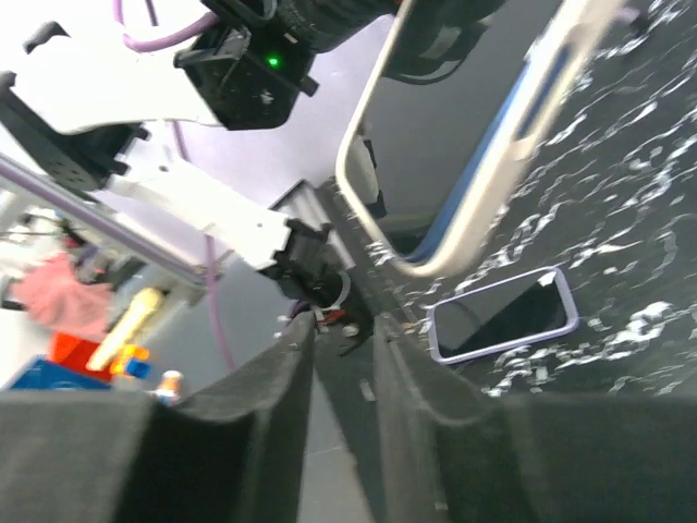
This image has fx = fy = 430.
What is the distance between the camera and point (316, 89)?
A: 96.6 centimeters B: 27.6 centimeters C: 14.8 centimeters D: 51.7 centimeters
B: 27.6 centimeters

Looking at this photo, what's the depth of point (662, 325)?
A: 37.5 centimeters B: 17.4 centimeters
A: 37.5 centimeters

Who's closer to the camera, point (167, 232) or point (469, 350)?
A: point (167, 232) B: point (469, 350)
B: point (469, 350)

